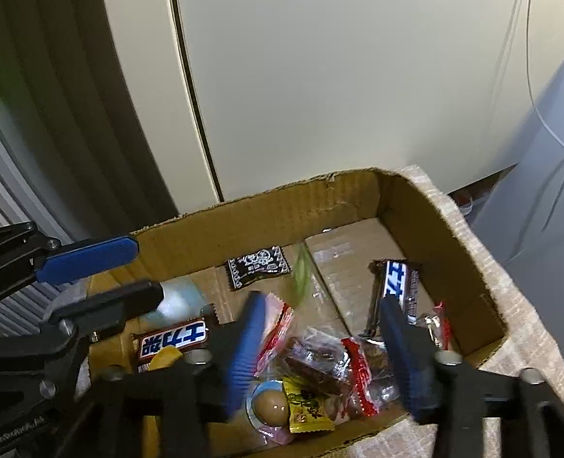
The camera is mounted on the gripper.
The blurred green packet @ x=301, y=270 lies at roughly 24.6 cm from the camera.
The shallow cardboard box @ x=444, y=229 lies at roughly 19.5 cm from the camera.
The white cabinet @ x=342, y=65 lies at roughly 21.1 cm from the camera.
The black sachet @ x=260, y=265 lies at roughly 24.1 cm from the camera.
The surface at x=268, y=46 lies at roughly 17.9 cm from the camera.
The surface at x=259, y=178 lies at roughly 27.4 cm from the camera.
